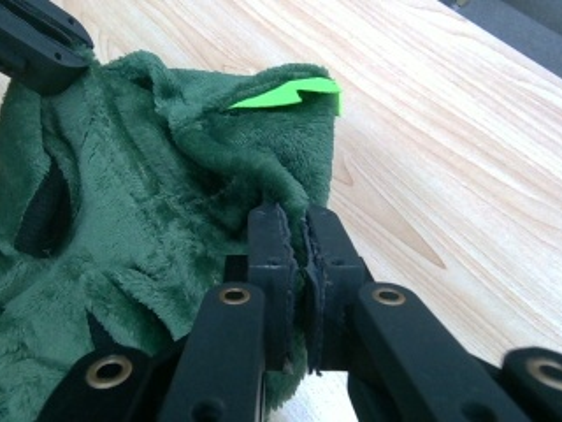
In terms of distance to the camera, which is greater: the bright green tag at pixel (290, 94) or point (383, 306)?
bright green tag at pixel (290, 94)

What's the z-distance of point (518, 225) from the camera? (in inches) No need to be exact. Digits only.
9

Kindly provide the distance between point (223, 312) and point (383, 306). (in inches) No need to be exact. Digits only.
1

How far apart, point to point, are point (288, 176) and point (525, 178)? (in inches) No need to be exact. Digits only.
8

